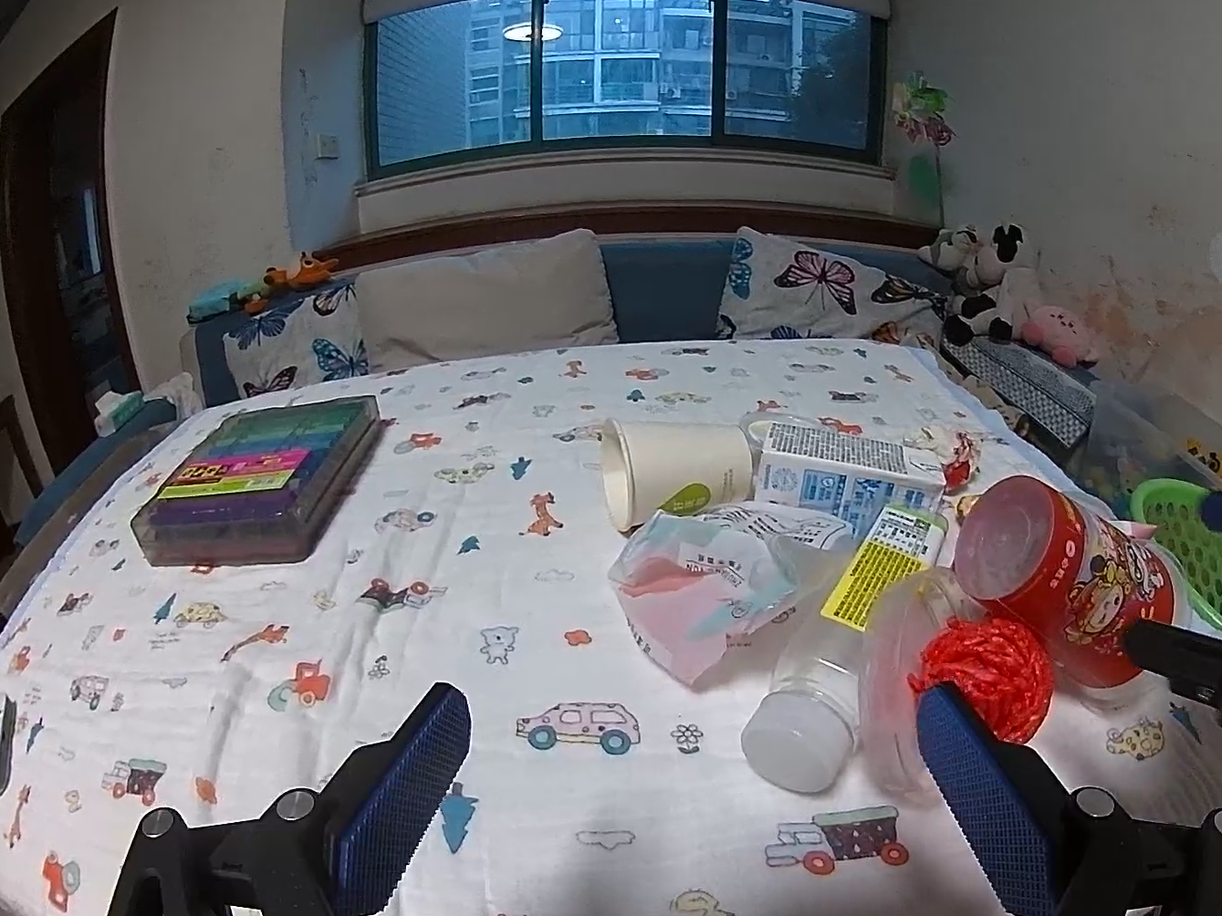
Question: Does a tool sliding straight from the paper cup at x=656, y=467 to the red cartoon-printed cup at x=1032, y=554 move toward the image's left edge?
1. no
2. yes
Answer: 1

Question: Does a rightward nudge carry the red cartoon-printed cup at x=1032, y=554 toward the centre or away from the centre of the image?
1. toward the centre
2. away from the centre
Answer: 2

Question: Which of the paper cup at x=656, y=467 or the red cartoon-printed cup at x=1032, y=554 could the wrist camera touch with a shorter straight move?
1. the paper cup
2. the red cartoon-printed cup
Answer: 2

